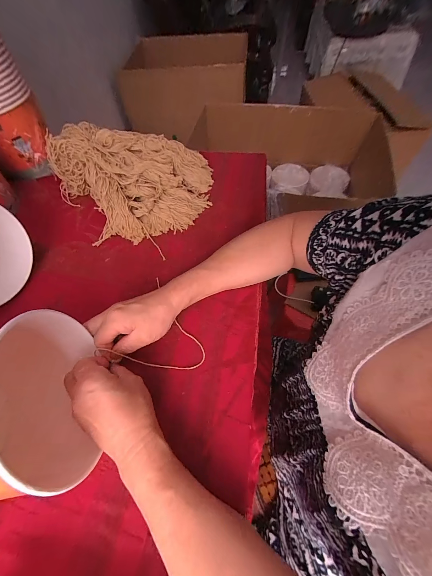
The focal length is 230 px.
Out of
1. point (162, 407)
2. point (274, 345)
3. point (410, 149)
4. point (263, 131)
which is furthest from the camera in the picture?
point (410, 149)

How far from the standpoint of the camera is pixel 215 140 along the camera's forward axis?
3.828 ft

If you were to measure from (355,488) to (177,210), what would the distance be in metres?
0.448

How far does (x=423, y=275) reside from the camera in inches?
7.86

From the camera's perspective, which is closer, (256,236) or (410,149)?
(256,236)

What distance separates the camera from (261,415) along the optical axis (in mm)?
491

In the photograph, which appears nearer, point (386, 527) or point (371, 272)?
point (386, 527)

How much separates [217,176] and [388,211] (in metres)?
0.352

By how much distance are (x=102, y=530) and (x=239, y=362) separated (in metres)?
0.227

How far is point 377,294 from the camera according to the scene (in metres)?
0.237

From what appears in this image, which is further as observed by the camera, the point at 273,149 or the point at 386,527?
the point at 273,149

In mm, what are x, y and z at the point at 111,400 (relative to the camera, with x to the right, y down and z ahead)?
(-105, 112, 228)

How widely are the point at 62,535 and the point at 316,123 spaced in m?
1.346

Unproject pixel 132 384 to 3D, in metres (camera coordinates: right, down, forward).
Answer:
(-0.093, 0.106, 0.253)

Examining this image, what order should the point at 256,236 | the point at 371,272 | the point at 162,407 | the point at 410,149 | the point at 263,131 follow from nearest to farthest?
the point at 371,272 → the point at 162,407 → the point at 256,236 → the point at 263,131 → the point at 410,149

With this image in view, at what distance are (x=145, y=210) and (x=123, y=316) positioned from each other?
0.769 feet

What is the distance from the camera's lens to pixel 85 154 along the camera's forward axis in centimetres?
44.6

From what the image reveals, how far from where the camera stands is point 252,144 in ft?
3.781

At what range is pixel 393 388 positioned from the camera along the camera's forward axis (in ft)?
0.653

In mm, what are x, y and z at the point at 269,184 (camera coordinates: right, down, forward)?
(231, -449, 1038)

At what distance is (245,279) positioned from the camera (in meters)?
0.349

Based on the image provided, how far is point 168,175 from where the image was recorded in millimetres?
467

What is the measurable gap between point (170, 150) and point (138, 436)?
496 millimetres
